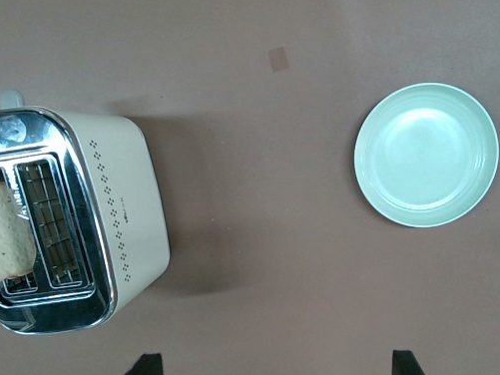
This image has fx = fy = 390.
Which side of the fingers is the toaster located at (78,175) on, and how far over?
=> The side-to-side move that centers the gripper on the toaster located at (78,175) is 23 cm to the left.
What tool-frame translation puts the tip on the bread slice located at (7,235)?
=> Measured from the fingertips in the gripper frame, the bread slice located at (7,235) lies 31 cm to the left, 2 cm up and 25 cm forward.
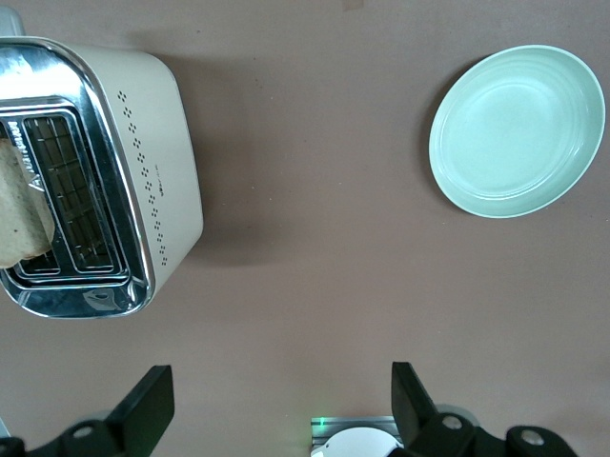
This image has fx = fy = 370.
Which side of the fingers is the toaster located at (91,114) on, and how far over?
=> The side-to-side move that centers the gripper on the toaster located at (91,114) is 16 cm to the left.
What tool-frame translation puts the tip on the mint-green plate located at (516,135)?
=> Measured from the fingertips in the gripper frame, the mint-green plate located at (516,135) lies 26 cm to the right, 16 cm up and 30 cm forward.
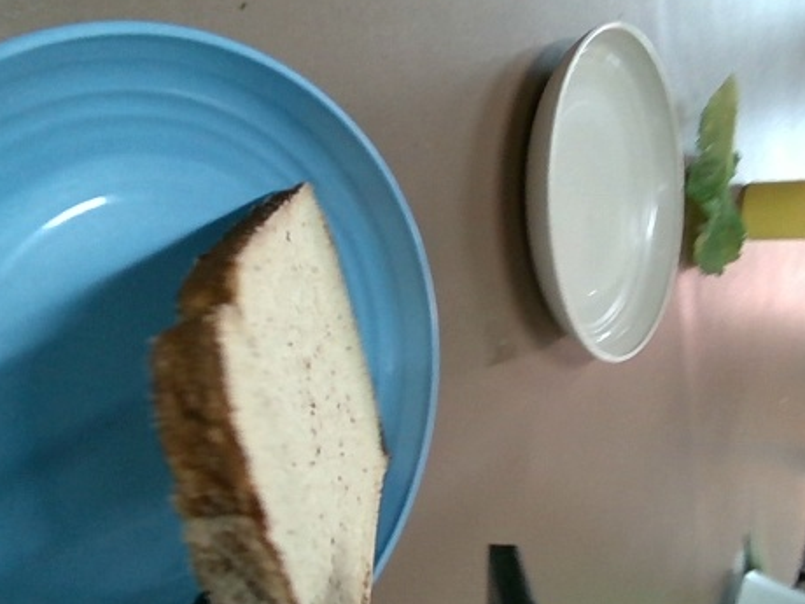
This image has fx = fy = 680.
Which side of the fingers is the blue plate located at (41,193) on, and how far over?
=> The side-to-side move that centers the gripper on the blue plate located at (41,193) is 9 cm to the left.
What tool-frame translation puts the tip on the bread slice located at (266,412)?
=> Measured from the fingertips in the gripper frame, the bread slice located at (266,412) lies 1 cm to the left, 5 cm up and 5 cm back.
